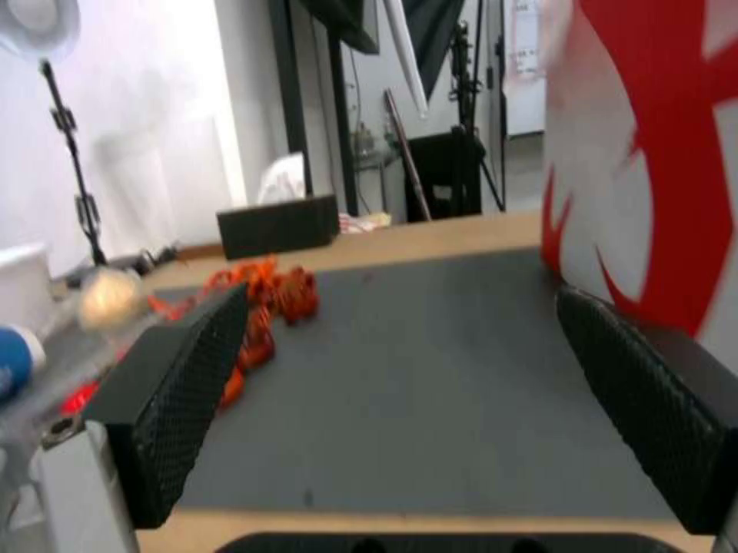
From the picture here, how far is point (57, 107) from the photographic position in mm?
739

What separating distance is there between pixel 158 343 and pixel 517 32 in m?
2.605

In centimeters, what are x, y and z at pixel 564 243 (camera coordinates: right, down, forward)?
(20.1, -3.0, 38.0)

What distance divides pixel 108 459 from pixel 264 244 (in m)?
0.729

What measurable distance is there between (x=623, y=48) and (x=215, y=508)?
1.089 feet

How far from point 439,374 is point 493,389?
0.044 m

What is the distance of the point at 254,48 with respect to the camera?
0.942m

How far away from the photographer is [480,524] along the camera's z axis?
0.187 metres

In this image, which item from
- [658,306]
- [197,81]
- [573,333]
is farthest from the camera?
[197,81]

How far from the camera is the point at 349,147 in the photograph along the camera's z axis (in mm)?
1441

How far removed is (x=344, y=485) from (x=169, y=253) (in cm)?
80.1

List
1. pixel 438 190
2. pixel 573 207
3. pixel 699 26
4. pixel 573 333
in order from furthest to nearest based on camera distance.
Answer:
pixel 438 190
pixel 573 207
pixel 699 26
pixel 573 333

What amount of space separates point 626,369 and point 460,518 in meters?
0.127

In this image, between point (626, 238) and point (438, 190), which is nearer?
point (626, 238)

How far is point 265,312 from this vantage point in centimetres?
40.2

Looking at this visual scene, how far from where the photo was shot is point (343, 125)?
55.00 inches

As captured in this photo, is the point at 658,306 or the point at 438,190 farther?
the point at 438,190

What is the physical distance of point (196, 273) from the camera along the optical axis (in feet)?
2.408

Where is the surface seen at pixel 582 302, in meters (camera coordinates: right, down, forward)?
(0.062, 0.004, 0.108)

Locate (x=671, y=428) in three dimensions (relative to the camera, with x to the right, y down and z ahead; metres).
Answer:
(0.062, 0.023, 0.076)

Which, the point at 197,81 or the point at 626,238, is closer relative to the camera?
the point at 626,238

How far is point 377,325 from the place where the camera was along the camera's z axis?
401 millimetres

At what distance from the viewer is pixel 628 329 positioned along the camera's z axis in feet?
0.298
